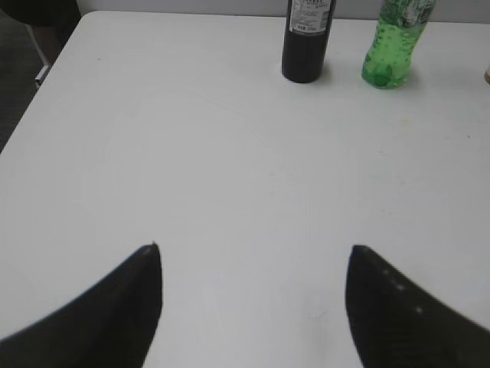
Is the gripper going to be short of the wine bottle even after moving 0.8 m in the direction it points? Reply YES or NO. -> NO
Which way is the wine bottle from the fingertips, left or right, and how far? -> Estimate: 0.07 m right.
